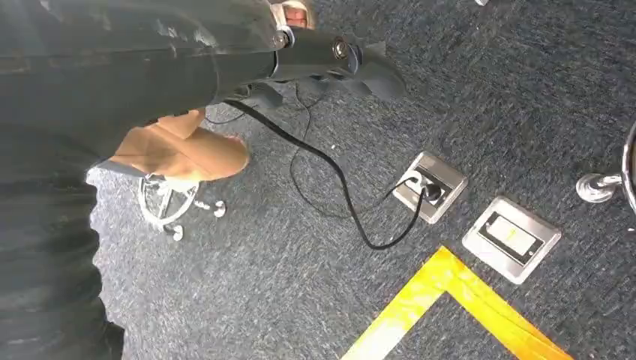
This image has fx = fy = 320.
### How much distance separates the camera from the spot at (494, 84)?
It's 65.9 centimeters away.

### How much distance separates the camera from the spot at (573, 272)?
It's 52.3 centimeters away.

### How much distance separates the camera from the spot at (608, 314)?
It's 49.0 centimeters away.

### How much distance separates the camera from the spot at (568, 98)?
It's 58.2 centimeters away.

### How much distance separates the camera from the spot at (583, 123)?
It's 56.1 centimeters away.

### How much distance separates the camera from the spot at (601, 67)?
It's 56.4 centimeters away.

